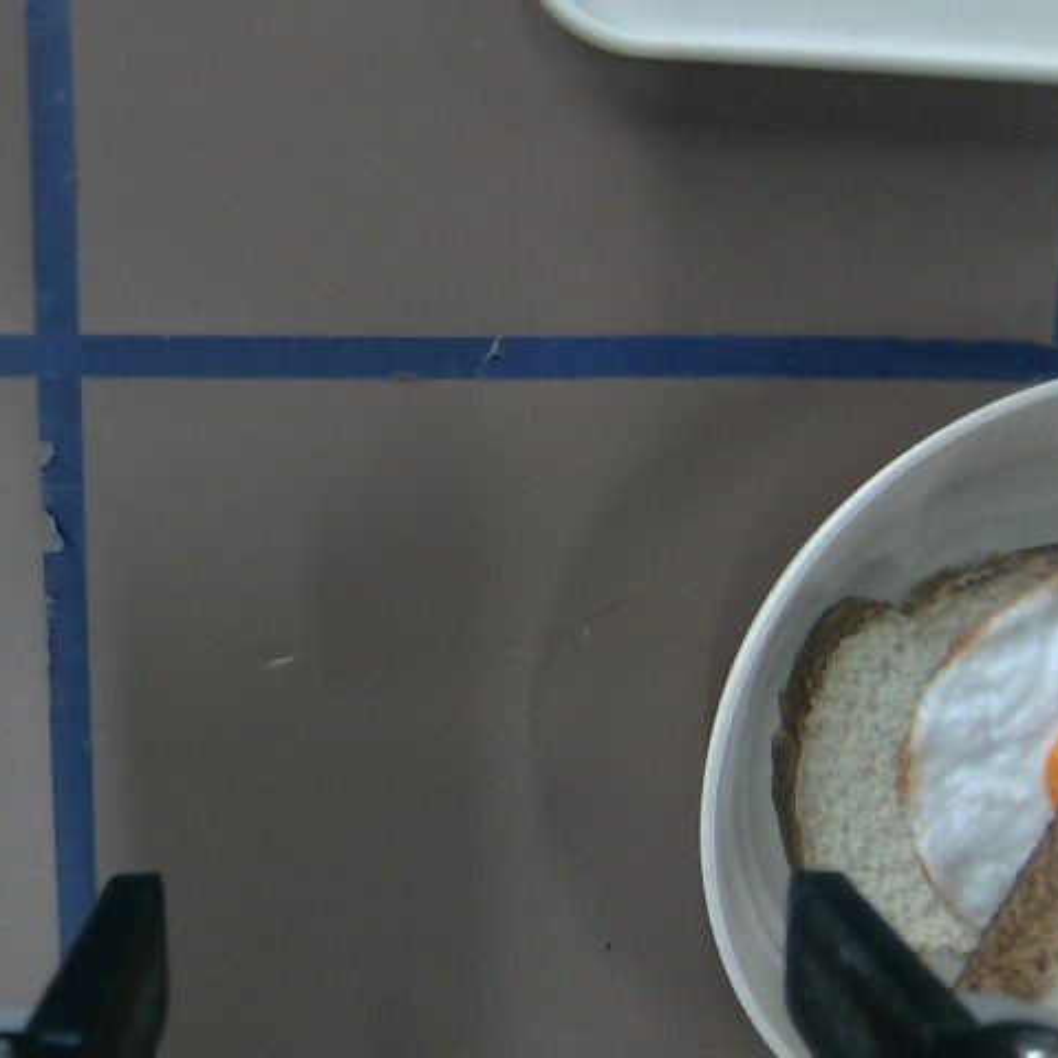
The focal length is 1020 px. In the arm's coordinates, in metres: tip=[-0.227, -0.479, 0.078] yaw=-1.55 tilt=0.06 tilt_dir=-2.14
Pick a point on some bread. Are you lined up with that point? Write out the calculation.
Bread: pixel (869, 660)
Going straight down, the gripper lands at: (422, 711)
Offset right in the picture ≈ 0.102 m
Offset up in the picture ≈ 0.015 m
Picture right, in the arm's axes = (cos(yaw), sin(yaw)) = (cos(-1.55), sin(-1.55)) = (0.021, -1.000)
Picture up, in the arm's axes = (-sin(yaw), cos(yaw)) = (1.000, 0.021)
Move = offset right · picture right + offset up · picture up = 0.102 · (0.021, -1.000) + 0.015 · (1.000, 0.021) = (0.017, -0.102) m
Goal = tip + move = (-0.227, -0.479) + (0.017, -0.102) = (-0.210, -0.581) m
Length of the move = √(0.017² + (-0.102)²) = 0.103 m
Lined up (within 0.02 m)? 0.103 ≥ 0.02, so no
